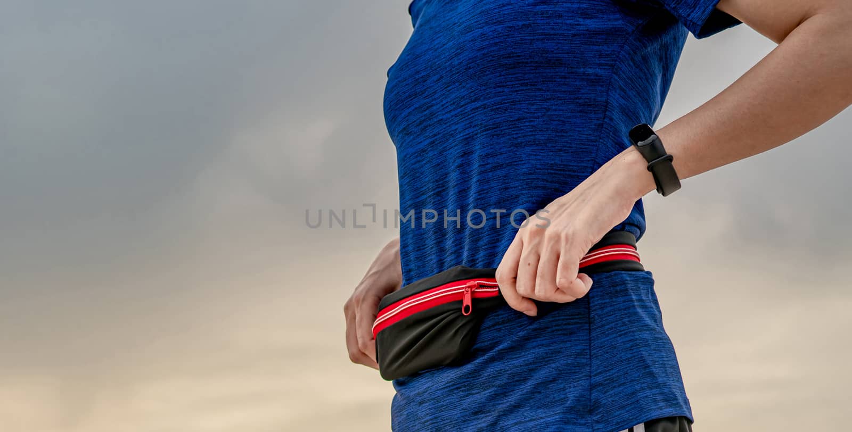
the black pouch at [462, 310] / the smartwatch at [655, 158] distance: 18.7 cm
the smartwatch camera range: 79.1 cm
